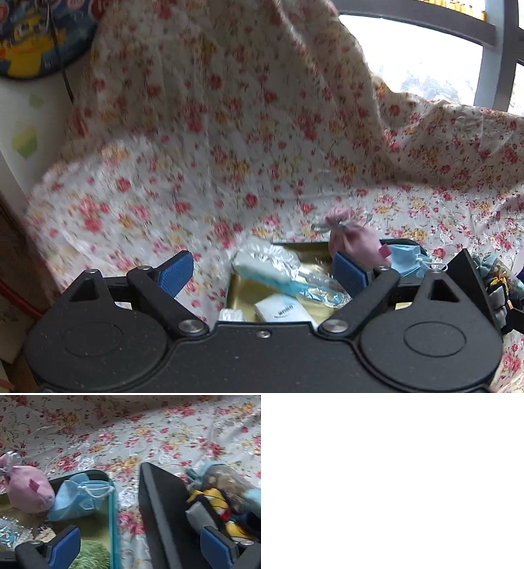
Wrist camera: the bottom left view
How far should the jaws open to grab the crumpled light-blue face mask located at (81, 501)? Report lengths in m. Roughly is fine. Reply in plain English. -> For the crumpled light-blue face mask located at (81, 501), the width is 0.05 meters.
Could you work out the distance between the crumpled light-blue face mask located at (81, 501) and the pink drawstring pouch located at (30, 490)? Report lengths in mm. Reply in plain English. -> The real-world distance between the crumpled light-blue face mask located at (81, 501) and the pink drawstring pouch located at (30, 490) is approximately 69 millimeters.
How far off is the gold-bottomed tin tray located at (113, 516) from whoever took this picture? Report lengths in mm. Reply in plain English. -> In camera coordinates, the gold-bottomed tin tray located at (113, 516) has a depth of 295 millimeters.
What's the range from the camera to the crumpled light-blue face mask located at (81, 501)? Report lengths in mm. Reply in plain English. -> Seen from the camera, the crumpled light-blue face mask located at (81, 501) lies at a depth of 303 millimeters.
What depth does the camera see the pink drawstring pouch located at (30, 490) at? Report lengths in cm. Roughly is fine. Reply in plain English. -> The pink drawstring pouch located at (30, 490) has a depth from the camera of 30 centimeters.
